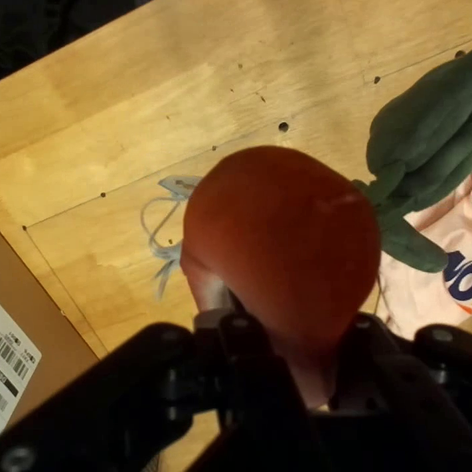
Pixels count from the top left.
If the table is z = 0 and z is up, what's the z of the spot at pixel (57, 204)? 0.0 centimetres.
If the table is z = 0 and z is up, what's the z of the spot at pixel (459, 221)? 3.7 centimetres.
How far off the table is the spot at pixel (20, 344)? 10.0 centimetres.
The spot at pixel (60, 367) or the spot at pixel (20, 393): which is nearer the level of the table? The spot at pixel (60, 367).
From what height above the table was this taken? 47.1 centimetres.
